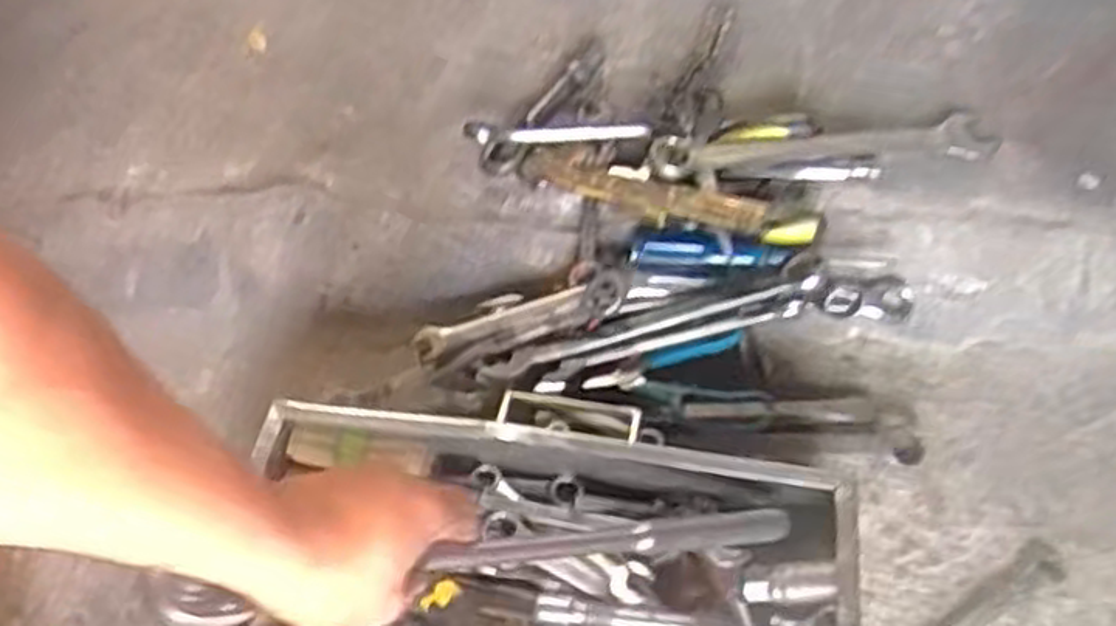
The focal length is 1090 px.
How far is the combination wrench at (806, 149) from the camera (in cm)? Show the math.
Edges: (649, 163), (995, 136)
Physical size across the line of sight ≈ 28.3 cm
Apparent size = √((995 − 649)² + (163 − 136)²) = 347 px
Depth = focal length × physical size ÷ apparent size = 1090 × 28.3 ÷ 347 = 88.9 cm
